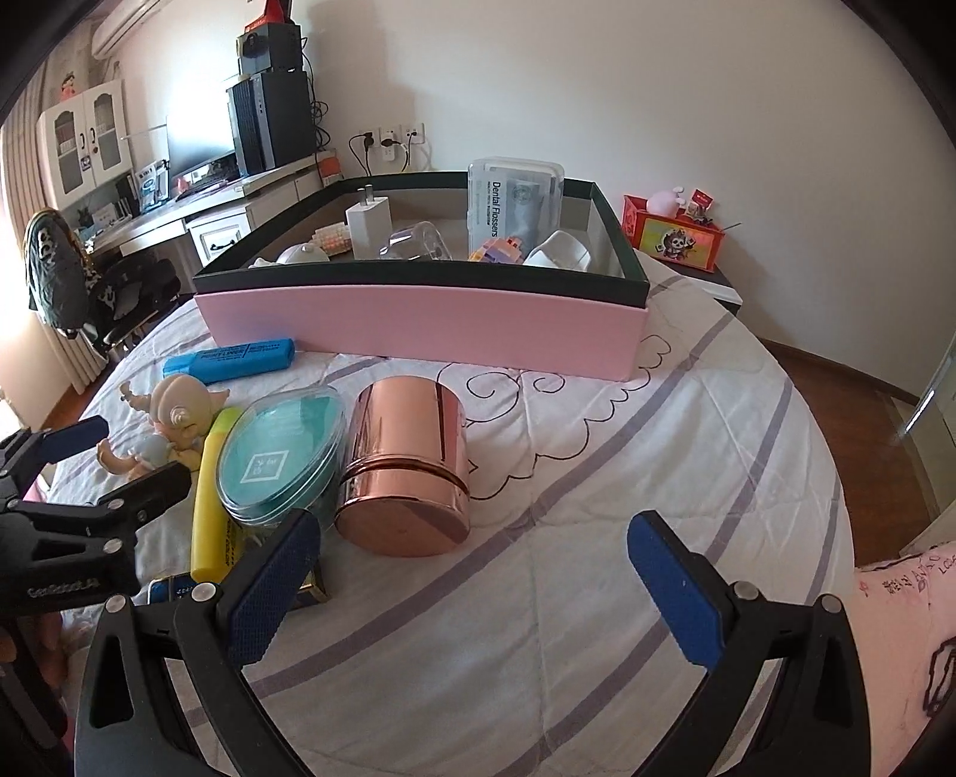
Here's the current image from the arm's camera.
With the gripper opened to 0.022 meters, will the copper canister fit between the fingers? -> No
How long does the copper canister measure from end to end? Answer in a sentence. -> The true length of the copper canister, not its pixel size, is 0.066 meters.
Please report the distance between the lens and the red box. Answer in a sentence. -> The red box sits 0.967 meters from the camera.
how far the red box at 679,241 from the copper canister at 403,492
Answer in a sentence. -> The distance of the red box at 679,241 from the copper canister at 403,492 is about 1.246 meters.
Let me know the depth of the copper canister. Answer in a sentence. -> The range from the camera to the copper canister is 0.105 meters.
